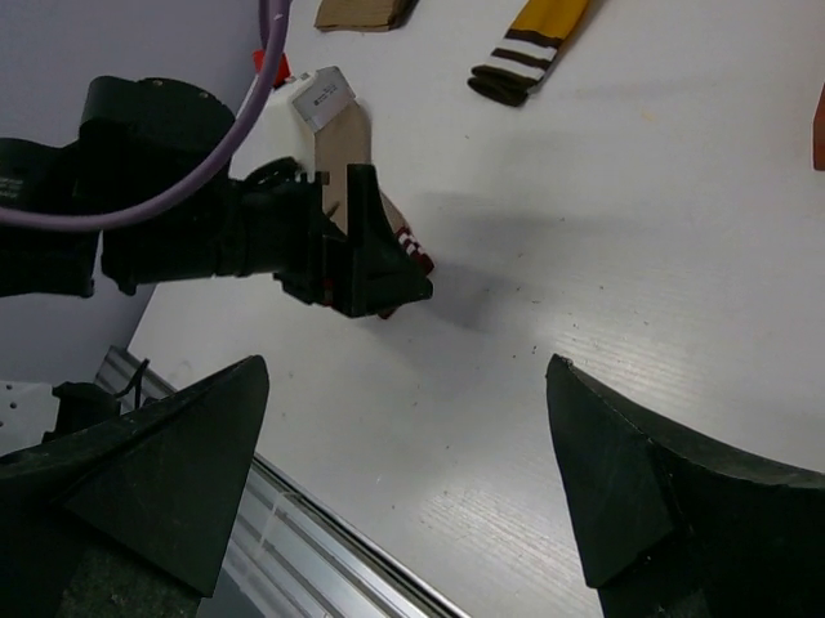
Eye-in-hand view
**Question:** Tell the distance of the fingers tips to the striped cuff at [520, 63].
a. 0.793 metres
b. 0.562 metres
c. 0.398 metres
**Answer:** c.

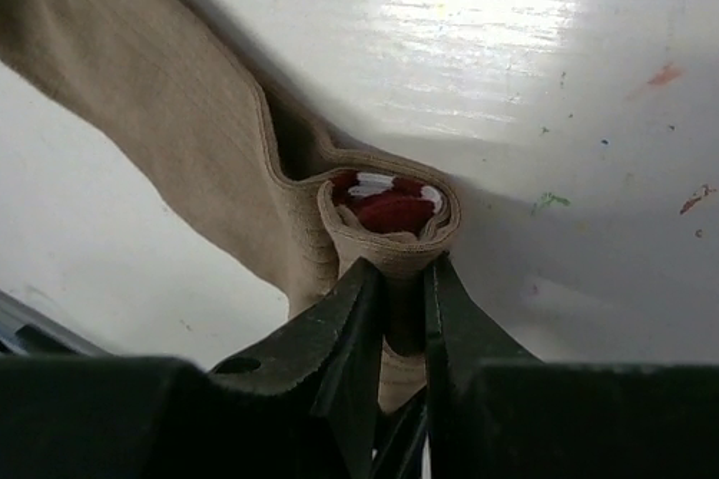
**Question:** Tell the distance of the fingers tips to the light brown sock.
a. 0.155 metres
b. 0.097 metres
c. 0.248 metres
d. 0.061 metres
**Answer:** d.

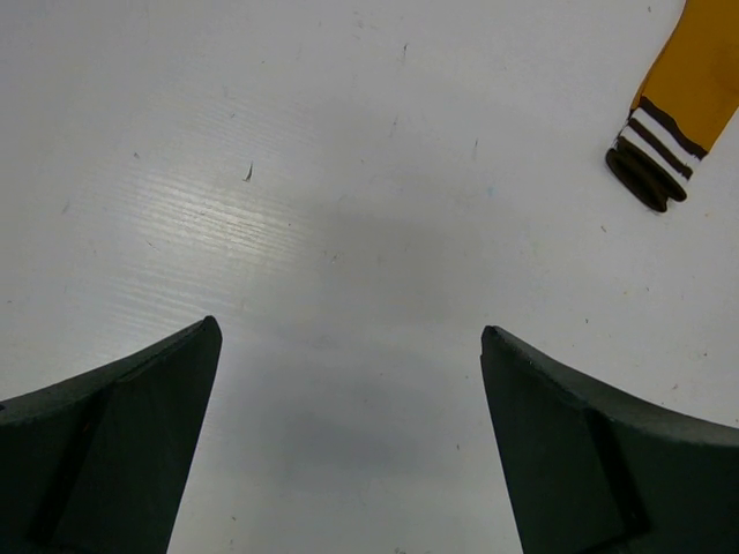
**Question:** Tell the distance of the fingers tips to the yellow sock.
a. 0.279 metres
b. 0.772 metres
c. 0.391 metres
d. 0.550 metres
**Answer:** c.

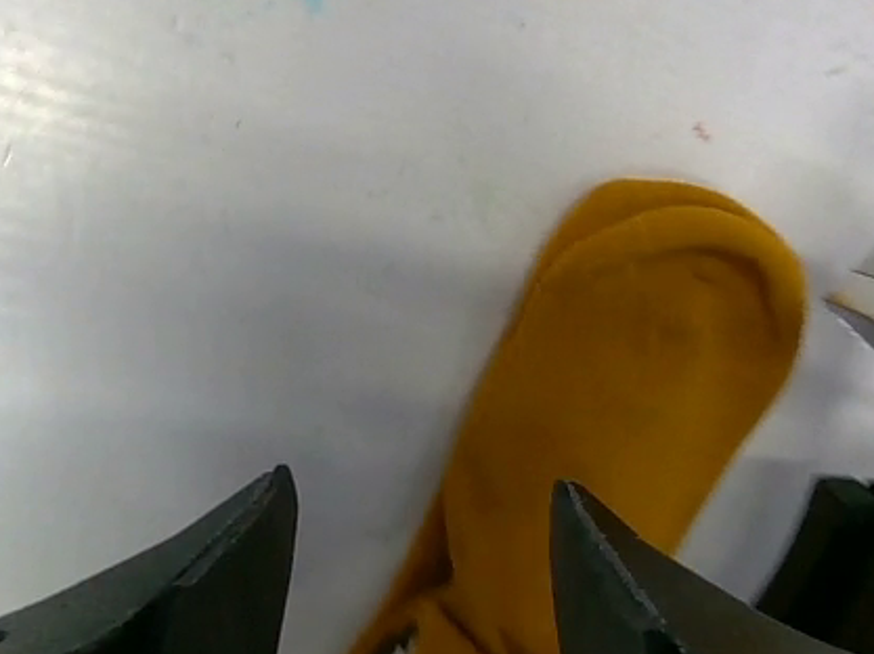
**Question:** Tell the distance of the fingers tips to the mustard sock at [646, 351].
a. 0.351 metres
b. 0.180 metres
c. 0.092 metres
d. 0.047 metres
**Answer:** c.

